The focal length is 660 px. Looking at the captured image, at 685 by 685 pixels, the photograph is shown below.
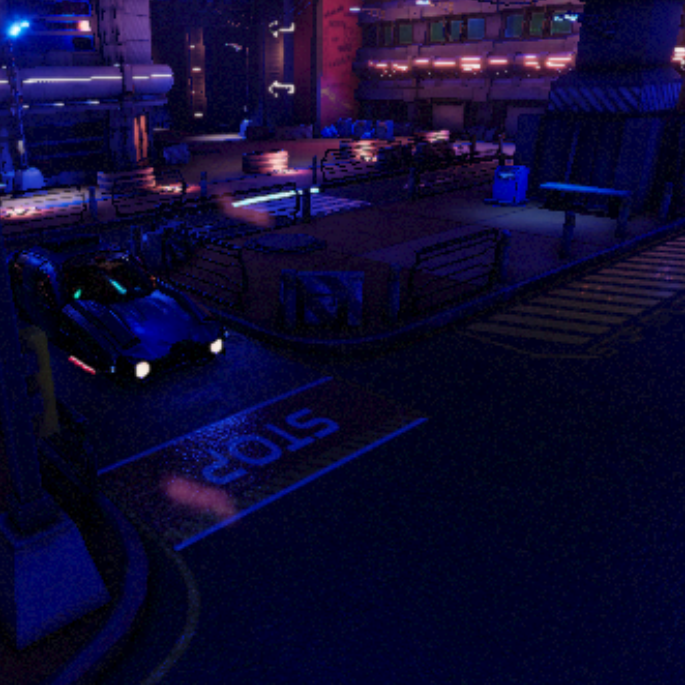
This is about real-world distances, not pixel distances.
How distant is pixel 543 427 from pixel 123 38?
24.9 metres

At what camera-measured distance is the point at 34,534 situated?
5070 millimetres

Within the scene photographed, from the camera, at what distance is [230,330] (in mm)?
12207

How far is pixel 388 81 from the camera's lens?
44726 mm

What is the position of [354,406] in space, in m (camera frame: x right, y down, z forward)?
(0.10, 0.91, 9.63)

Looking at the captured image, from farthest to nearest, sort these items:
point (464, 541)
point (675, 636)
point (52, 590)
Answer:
point (464, 541) > point (675, 636) > point (52, 590)

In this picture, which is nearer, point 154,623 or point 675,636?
point 154,623

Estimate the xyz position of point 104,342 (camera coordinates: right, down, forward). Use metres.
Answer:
(-3.42, 0.00, 8.98)

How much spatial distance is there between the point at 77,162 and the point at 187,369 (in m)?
20.2

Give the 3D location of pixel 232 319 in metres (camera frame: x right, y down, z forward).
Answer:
(-2.11, -0.43, 12.17)

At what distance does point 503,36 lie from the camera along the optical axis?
39327mm

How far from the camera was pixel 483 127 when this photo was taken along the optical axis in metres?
41.0

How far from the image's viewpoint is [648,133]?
20651 millimetres

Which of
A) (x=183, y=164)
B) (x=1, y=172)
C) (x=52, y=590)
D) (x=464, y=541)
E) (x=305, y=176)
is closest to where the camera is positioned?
(x=52, y=590)

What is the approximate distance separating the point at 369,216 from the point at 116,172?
402 inches

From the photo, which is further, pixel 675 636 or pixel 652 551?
pixel 652 551

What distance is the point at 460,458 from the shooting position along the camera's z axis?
8.53 m

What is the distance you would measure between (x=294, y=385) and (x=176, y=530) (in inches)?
147

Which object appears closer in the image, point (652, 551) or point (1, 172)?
point (652, 551)

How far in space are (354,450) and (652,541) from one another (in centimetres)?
322

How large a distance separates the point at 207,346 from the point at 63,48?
21.4 meters

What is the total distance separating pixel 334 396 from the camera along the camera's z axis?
990 cm

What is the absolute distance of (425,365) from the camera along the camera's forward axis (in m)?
11.1
